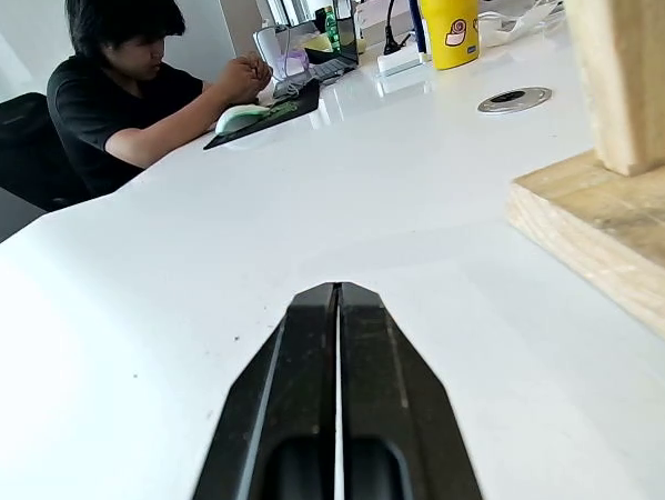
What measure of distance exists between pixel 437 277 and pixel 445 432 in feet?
0.364

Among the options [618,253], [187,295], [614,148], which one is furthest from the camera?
[187,295]

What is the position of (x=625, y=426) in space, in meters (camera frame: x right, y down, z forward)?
(0.076, 0.045, 0.083)

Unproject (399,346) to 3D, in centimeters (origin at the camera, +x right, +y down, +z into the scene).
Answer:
(1.3, 1.9, 6.6)

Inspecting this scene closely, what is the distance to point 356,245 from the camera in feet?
0.668

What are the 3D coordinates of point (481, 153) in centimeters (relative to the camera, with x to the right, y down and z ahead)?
(10.8, -6.9, 24.9)

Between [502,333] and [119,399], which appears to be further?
[119,399]

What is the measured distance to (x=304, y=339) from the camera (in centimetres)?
6.9

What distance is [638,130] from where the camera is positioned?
0.134 meters

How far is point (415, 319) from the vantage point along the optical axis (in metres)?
0.140

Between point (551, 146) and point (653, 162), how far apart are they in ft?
0.303

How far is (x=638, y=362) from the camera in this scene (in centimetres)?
9.6

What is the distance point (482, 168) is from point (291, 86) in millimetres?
846

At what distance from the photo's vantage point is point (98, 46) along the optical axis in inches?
32.95

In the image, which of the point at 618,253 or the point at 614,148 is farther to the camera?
the point at 614,148

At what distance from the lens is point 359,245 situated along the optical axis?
203 millimetres

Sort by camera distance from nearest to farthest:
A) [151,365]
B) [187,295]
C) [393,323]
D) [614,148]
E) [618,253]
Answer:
[393,323]
[618,253]
[614,148]
[151,365]
[187,295]

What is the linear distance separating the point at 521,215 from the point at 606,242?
49 mm

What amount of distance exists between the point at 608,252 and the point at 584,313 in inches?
0.91

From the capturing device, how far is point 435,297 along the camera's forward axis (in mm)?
146

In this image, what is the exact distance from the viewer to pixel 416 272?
165 millimetres

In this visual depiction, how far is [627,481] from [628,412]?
0.019 metres
